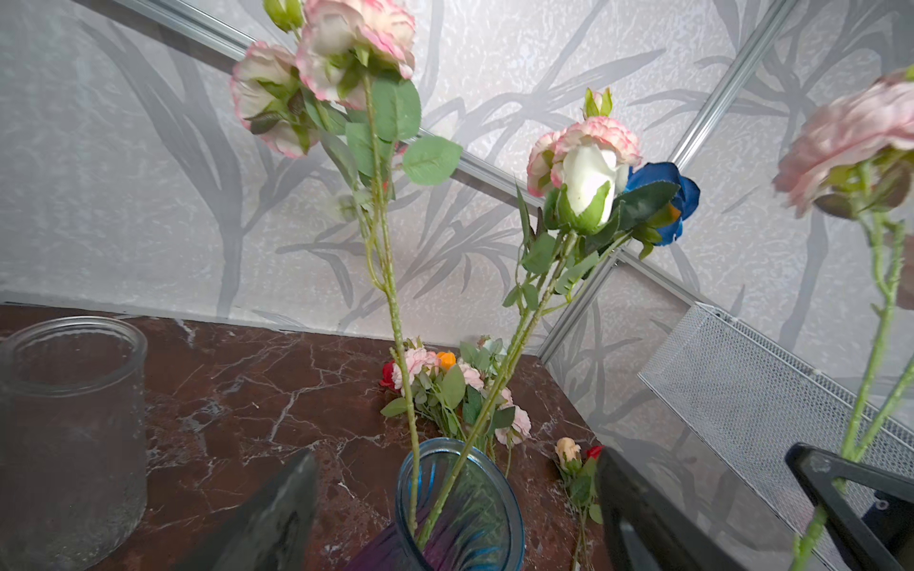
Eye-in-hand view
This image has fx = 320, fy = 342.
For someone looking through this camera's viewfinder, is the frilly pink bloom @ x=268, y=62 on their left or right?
Left
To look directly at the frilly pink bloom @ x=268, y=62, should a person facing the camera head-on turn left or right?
Right
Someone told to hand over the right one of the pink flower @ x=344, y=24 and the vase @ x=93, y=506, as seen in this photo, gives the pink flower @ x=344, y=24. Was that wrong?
No
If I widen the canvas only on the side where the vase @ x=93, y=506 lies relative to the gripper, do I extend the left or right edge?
Left
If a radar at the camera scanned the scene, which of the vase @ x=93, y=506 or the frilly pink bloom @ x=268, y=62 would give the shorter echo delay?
The frilly pink bloom
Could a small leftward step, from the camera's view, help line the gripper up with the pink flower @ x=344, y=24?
Yes
